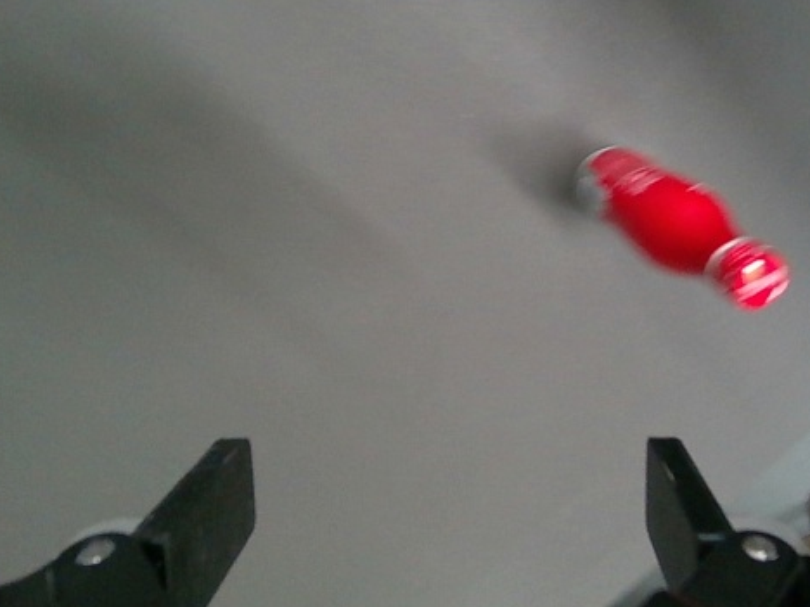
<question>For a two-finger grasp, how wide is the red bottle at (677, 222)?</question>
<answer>5 cm</answer>
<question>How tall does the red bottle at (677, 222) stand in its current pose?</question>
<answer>18 cm</answer>
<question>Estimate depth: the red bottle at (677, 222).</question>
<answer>36 cm</answer>
